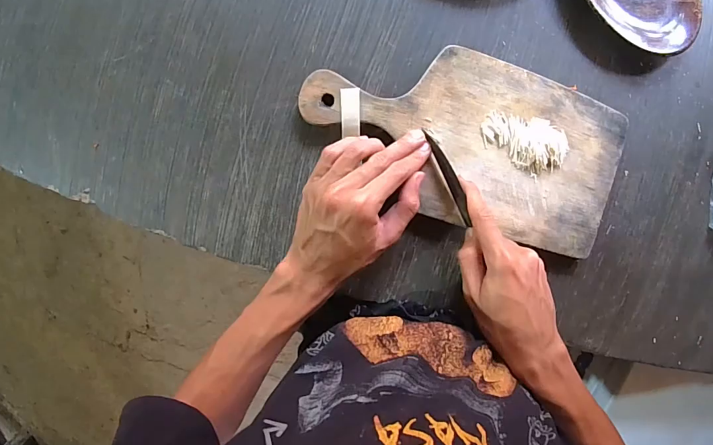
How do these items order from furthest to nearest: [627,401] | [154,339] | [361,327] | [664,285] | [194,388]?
1. [154,339]
2. [627,401]
3. [664,285]
4. [194,388]
5. [361,327]

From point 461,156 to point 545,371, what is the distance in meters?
0.208

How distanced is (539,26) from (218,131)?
336 millimetres

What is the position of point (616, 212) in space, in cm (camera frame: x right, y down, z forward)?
(28.3, -1.2, 37.8)

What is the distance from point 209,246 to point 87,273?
4.618 feet

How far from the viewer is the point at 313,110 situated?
35.1 cm

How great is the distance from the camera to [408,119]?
35.1 centimetres

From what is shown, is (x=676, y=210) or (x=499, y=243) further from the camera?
(x=676, y=210)

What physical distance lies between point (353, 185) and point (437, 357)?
5.85 inches

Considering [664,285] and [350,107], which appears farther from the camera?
[664,285]

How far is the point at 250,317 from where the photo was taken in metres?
0.354

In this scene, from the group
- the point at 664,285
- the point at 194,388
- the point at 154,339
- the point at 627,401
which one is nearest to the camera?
the point at 194,388

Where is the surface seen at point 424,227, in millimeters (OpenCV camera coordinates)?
(65, 4, 383)

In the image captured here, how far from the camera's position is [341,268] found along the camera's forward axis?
0.339 m

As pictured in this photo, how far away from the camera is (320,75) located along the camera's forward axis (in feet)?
1.135

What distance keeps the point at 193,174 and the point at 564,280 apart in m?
0.400

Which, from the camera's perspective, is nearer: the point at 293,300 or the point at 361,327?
the point at 361,327

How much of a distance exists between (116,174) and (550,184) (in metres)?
0.445

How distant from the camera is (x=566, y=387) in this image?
0.306 metres

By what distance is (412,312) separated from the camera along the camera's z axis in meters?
0.381

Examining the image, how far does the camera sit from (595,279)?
0.391m

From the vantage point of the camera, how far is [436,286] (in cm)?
39.6

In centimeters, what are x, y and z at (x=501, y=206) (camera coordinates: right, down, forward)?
(13.6, -1.5, 36.6)
